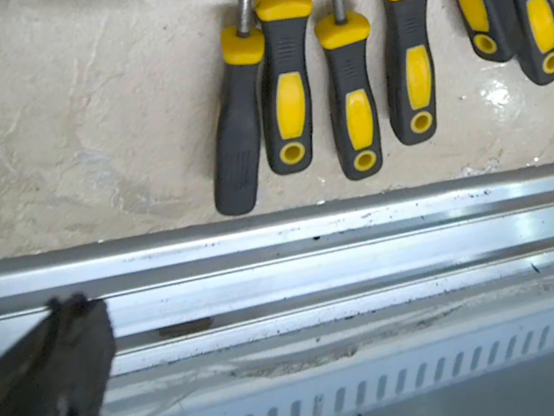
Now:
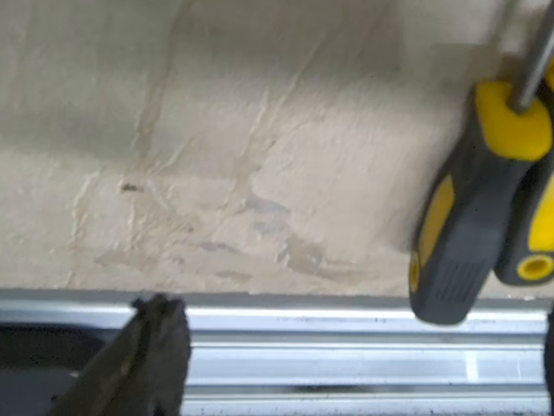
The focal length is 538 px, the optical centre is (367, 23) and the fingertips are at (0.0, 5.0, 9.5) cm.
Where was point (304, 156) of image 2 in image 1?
[115, 107]
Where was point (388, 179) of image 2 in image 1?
[183, 116]
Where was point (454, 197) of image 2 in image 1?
[220, 108]
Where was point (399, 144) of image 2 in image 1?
[183, 86]
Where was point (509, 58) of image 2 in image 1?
[238, 9]
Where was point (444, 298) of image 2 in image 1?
[231, 187]
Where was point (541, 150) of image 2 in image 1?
[259, 56]
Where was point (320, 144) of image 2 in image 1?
[125, 95]
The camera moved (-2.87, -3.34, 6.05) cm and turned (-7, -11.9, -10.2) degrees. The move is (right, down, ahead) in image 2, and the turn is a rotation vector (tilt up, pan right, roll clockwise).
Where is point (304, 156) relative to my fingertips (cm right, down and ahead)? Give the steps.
Match in image 1: (115, 107)
Lens distortion: small
Corrected for the turn = (115, 107) rotated by (7, 11.9, 10.2) degrees = (237, 4)
Parallax in y = 4 − 156 = -152 px
Pixels from centre = 4 − 23 = -19 px
Depth = (focal length × move down − pixels from centre × move ahead) ÷ parallax = (538 × (-3.34) − (-19) × 6.05) ÷ (-152) = (-1796.92 − (-114.95)) ÷ (-152) = -1681.97 ÷ (-152) = 11.1 cm
Right of the camera = (x − centre x) × depth ÷ focal length = (304 − 367) × 11.1 ÷ 538 = -1.3 cm
Down from the camera = (y − centre y) × depth ÷ focal length = (156 − 23) × 11.1 ÷ 538 = 2.7 cm
From the fingertips = (right, down, depth) − fingertips = (-1.3, 2.7, 11.1) − (0.0, 5.0, 9.5) = (-1.3, -2.3, 1.6) cm
Between the fingers? no
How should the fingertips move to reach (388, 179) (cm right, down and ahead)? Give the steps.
Match in image 1: (183, 116)
Lens distortion: small
Corrected for the turn = (183, 116) rotated by (7, 11.9, 10.2) degrees = (295, 24)
Parallax in y = 24 − 179 = -155 px
Pixels from centre = 24 − 23 = 1 px
Depth = (focal length × move down − pixels from centre × move ahead) ÷ parallax = (538 × (-3.34) − 1 × 6.05) ÷ (-155) = (-1796.92 − 6.05) ÷ (-155) = -1802.97 ÷ (-155) = 11.6 cm
Right of the camera ≈ 0.5 cm
Down from the camera ≈ 3.2 cm
From the fingertips = (right, down, depth) − fingertips = (0.5, 3.2, 11.6) − (0.0, 5.0, 9.5) = (0.5, -1.8, 2.1) cm
Between the fingers? no
